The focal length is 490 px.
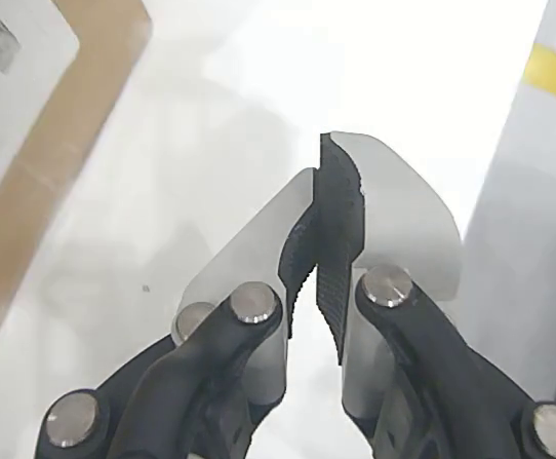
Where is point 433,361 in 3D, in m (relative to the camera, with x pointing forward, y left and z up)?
(0.078, -0.024, -0.021)

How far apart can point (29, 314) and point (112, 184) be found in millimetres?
89

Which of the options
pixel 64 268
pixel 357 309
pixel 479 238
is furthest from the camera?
pixel 479 238

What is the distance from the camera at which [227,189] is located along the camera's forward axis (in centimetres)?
31.1

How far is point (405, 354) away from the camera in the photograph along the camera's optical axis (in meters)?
0.081

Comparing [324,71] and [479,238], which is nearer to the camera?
[324,71]

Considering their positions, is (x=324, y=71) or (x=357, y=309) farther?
(x=324, y=71)

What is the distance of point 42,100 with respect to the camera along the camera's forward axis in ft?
0.801

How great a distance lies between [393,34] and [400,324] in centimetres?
28.8

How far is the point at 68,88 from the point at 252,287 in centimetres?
22.0

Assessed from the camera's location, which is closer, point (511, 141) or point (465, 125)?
point (465, 125)

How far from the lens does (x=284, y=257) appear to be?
0.099 metres

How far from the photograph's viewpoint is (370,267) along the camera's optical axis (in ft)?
0.294

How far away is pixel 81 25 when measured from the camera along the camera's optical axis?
248 millimetres

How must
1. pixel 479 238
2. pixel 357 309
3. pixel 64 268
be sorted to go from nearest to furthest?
1. pixel 357 309
2. pixel 64 268
3. pixel 479 238

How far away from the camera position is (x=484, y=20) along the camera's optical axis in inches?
12.67

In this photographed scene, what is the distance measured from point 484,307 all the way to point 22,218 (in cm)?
82.3

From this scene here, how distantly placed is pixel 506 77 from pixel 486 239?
656mm

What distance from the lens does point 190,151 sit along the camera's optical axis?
315 millimetres

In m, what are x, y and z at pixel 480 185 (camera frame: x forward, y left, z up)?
(0.307, -0.127, 0.026)

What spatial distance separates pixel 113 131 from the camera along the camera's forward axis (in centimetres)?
31.7

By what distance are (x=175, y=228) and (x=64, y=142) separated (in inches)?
3.11

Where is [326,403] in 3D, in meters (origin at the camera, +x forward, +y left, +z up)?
(0.292, -0.026, -0.100)
